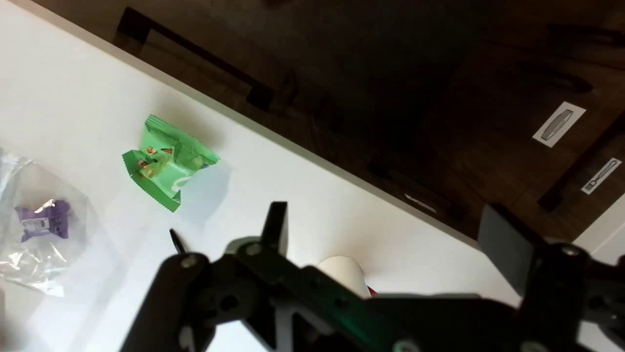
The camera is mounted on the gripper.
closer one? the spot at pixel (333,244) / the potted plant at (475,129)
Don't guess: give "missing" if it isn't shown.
missing
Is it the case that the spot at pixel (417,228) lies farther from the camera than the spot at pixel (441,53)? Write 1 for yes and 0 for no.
0
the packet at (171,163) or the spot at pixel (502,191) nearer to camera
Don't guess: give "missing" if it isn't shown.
the packet at (171,163)
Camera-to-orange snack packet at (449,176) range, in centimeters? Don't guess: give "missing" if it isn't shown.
missing
